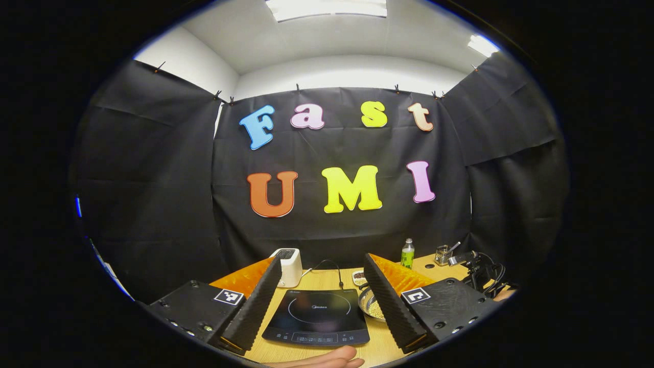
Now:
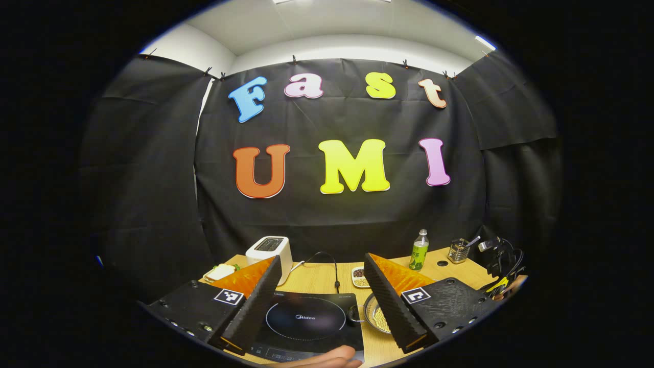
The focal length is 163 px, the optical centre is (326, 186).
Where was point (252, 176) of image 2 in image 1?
[265, 198]
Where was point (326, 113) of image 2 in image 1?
[327, 143]
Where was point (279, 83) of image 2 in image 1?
[285, 113]
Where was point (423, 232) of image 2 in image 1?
[409, 240]
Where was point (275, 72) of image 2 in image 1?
[281, 101]
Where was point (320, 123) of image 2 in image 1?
[322, 152]
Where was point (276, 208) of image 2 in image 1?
[286, 225]
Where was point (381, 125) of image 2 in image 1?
[374, 152]
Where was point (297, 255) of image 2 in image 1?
[306, 264]
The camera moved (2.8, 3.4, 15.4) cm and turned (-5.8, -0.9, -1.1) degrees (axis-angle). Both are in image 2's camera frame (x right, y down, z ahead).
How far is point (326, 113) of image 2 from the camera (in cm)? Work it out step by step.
In image 1: (327, 143)
Lens distortion: too large to triangulate
Estimated depth ≈ 74.1 cm
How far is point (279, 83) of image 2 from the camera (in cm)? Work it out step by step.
In image 1: (285, 113)
Lens distortion: too large to triangulate
Estimated depth ≈ 71.7 cm
